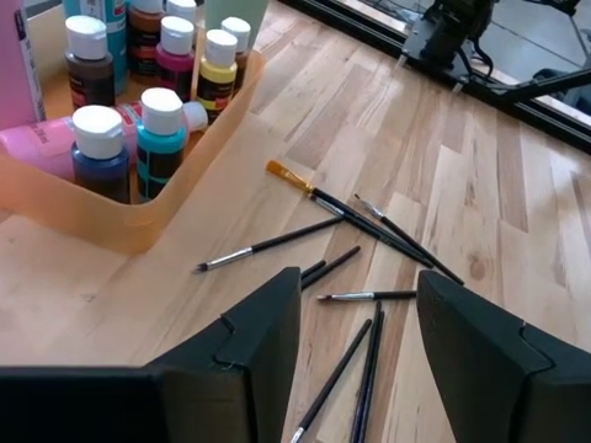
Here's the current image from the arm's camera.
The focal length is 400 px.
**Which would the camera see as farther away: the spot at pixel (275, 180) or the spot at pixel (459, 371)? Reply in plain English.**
Of the spot at pixel (275, 180) and the spot at pixel (459, 371), the more remote from the camera is the spot at pixel (275, 180).

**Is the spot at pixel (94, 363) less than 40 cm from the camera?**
yes

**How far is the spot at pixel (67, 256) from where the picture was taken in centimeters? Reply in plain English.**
The depth of the spot at pixel (67, 256) is 29.7 cm.

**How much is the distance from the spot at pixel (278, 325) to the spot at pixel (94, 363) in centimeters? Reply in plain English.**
The spot at pixel (278, 325) and the spot at pixel (94, 363) are 22.8 cm apart.

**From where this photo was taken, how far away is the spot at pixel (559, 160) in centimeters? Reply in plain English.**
The spot at pixel (559, 160) appears at a camera distance of 62.5 cm.

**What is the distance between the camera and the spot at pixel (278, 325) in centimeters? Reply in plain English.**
The z-distance from the camera to the spot at pixel (278, 325) is 7.6 cm.

